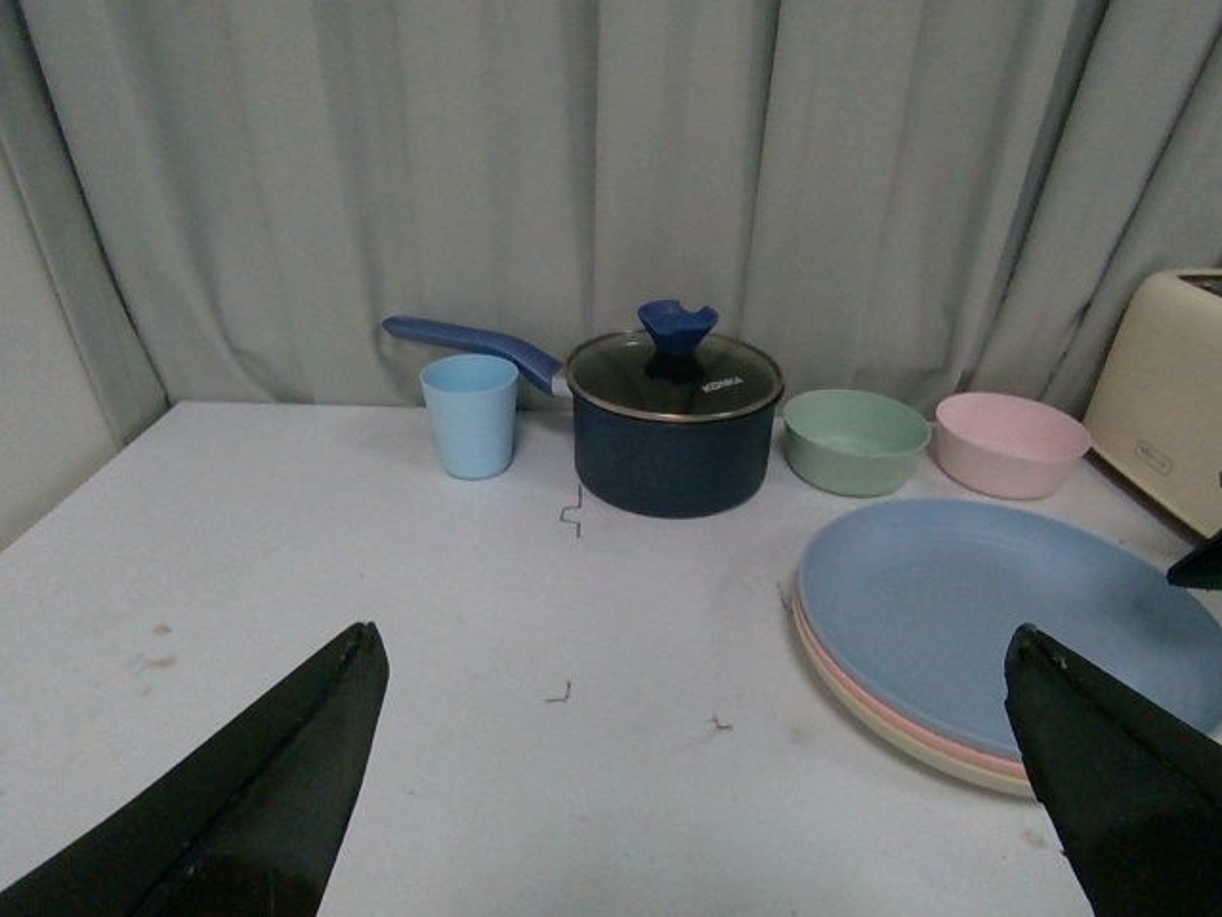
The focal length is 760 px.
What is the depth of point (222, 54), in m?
0.546
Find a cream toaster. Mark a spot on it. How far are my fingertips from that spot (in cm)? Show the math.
Where the fingertips would meet: pixel (677, 630), depth ≈ 10.2 cm
Cream toaster: pixel (1175, 392), depth ≈ 57.6 cm
Forward = object depth − fingertip depth = 57.6 − 10.2 = 47.4 cm
Right of the fingertips ≈ 42.2 cm
Down from the fingertips ≈ -8.0 cm
Distance = √(forward² + right² + down²) = √(47.4² + 42.2² + (-8.0)²) = 64.0 cm
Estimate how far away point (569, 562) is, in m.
0.529
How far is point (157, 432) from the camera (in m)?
0.675
